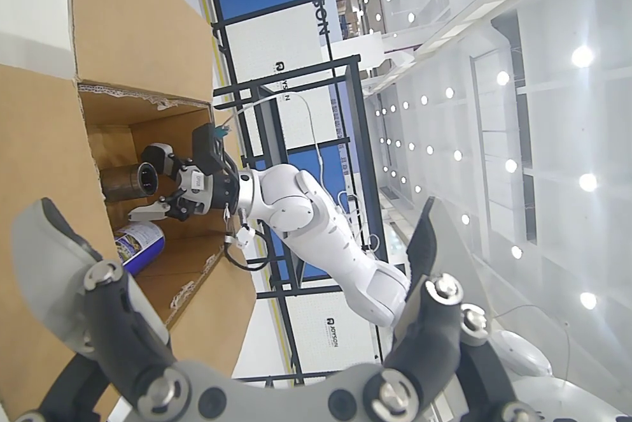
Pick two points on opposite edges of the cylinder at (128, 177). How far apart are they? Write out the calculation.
Actual size ~ 4.8 cm
Edge pixels: (126, 165), (132, 199)
Size in pixels = sqrt((132 - 126)**2 + (199 - 165)**2) = 35 px
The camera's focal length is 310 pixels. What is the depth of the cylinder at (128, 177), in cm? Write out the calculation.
Depth = focal length * actual size / size in pixels = 310 * 4.8 / 35 = 42.5 cm
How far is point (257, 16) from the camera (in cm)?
304.1
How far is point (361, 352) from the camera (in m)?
3.423
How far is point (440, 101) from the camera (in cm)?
537.8
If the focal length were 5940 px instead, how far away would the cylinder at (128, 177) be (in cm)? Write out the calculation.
Depth = focal length * actual size / size in pixels = 5940 * 4.8 / 35 = 814.6 cm
